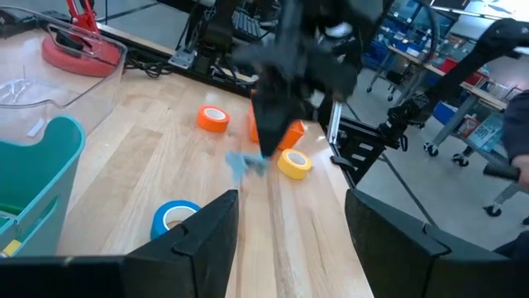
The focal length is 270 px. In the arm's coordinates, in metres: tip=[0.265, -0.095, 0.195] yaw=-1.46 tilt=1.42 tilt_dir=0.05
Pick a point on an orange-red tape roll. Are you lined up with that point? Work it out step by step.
Orange-red tape roll: pixel (212, 117)
Going straight down, the gripper lands: below the picture
Offset right in the picture ≈ -0.060 m
Offset up in the picture ≈ 0.390 m
Picture right, in the arm's axes = (cos(yaw), sin(yaw)) = (cos(-1.46), sin(-1.46)) = (0.111, -0.994)
Picture up, in the arm's axes = (-sin(yaw), cos(yaw)) = (0.994, 0.111)
Move = offset right × picture right + offset up × picture up = -0.060 × (0.111, -0.994) + 0.390 × (0.994, 0.111) = (0.381, 0.103) m
New position = tip + move = (0.265, -0.095) + (0.381, 0.103) = (0.646, 0.008) m
Distance to move = √(0.381² + 0.103²) = 0.395 m
Lined up (within 0.02 m)? 0.395 ≥ 0.02, so no
